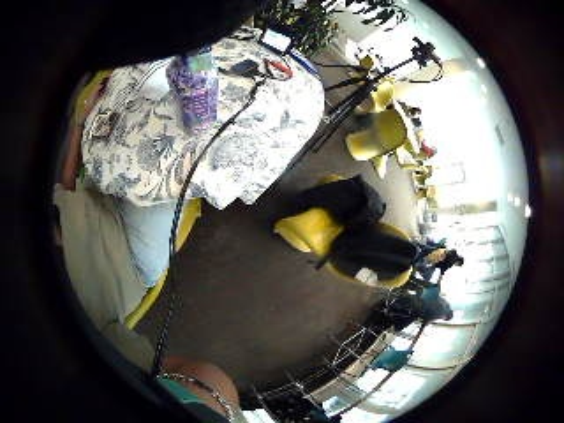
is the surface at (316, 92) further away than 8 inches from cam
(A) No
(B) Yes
(B)
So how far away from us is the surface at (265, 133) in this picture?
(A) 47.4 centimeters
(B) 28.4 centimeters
(B)
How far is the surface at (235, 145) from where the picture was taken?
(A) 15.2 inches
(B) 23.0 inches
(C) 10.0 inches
(C)
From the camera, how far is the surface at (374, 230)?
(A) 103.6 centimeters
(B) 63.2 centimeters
(B)
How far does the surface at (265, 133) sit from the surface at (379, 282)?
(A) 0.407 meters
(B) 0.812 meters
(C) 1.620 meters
(B)
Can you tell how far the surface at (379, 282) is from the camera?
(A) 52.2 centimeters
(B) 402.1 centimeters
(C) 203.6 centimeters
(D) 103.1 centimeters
(A)
